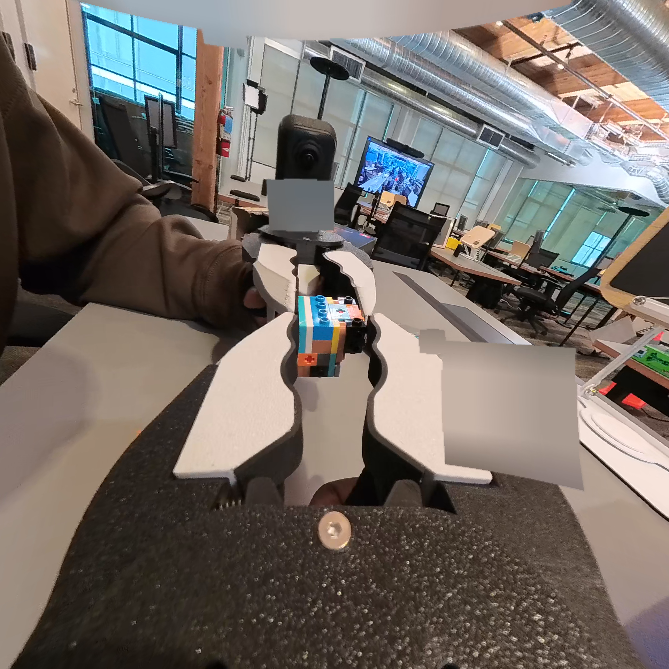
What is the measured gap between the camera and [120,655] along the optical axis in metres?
0.04

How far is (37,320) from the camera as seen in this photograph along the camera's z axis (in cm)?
36.1

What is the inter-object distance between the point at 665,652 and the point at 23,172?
56.7 centimetres

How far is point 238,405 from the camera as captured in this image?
3.10 inches

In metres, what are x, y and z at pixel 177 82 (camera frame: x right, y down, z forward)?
(-2.365, -3.806, 4.238)

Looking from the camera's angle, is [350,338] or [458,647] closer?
[458,647]

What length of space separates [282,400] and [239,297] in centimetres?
23.9

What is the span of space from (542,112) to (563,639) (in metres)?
6.50

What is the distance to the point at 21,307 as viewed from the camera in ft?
1.18

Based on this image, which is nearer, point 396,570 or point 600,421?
point 396,570

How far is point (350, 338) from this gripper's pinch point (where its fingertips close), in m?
0.01

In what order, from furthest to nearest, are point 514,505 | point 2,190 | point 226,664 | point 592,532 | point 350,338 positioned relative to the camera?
1. point 592,532
2. point 2,190
3. point 350,338
4. point 514,505
5. point 226,664

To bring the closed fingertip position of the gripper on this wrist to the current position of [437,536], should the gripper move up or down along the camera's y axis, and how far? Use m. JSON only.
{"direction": "down", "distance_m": 0.044}

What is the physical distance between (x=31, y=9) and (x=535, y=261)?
616.9 centimetres

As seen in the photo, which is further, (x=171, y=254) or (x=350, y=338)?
(x=171, y=254)

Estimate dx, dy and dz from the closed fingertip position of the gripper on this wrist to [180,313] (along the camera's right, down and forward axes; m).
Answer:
(-0.176, -0.016, 0.177)

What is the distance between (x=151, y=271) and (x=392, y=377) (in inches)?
12.50

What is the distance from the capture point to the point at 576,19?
7.242 ft

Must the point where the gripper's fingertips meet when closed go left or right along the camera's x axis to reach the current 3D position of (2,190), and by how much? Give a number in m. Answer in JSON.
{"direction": "left", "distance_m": 0.238}

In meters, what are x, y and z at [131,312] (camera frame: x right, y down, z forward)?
(-0.224, -0.024, 0.309)

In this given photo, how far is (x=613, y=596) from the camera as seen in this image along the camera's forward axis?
192 mm

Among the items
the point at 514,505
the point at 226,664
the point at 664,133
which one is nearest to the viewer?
the point at 226,664

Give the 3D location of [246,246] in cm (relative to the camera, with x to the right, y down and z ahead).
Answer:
(-6.3, -6.3, 20.3)

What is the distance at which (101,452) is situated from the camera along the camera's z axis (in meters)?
0.18

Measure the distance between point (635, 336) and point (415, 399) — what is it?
4440 mm

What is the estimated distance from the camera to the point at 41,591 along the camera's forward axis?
12.3 centimetres

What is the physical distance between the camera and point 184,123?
4172mm
